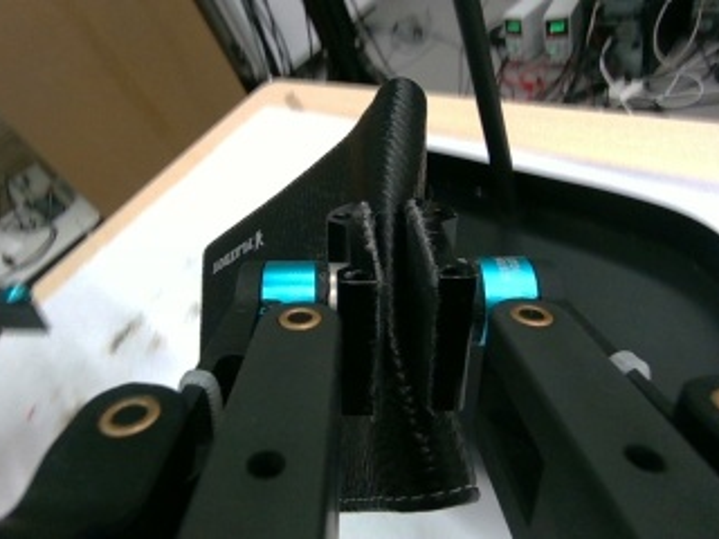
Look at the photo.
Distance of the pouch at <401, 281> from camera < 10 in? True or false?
True.
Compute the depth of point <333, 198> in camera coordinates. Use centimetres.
13.8 cm or so.
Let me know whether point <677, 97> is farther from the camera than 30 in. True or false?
True.
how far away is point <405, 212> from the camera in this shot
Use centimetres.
11.4 cm, roughly.
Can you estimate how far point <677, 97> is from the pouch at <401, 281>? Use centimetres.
I get 144.7 cm.
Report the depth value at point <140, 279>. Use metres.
0.426 m, roughly.
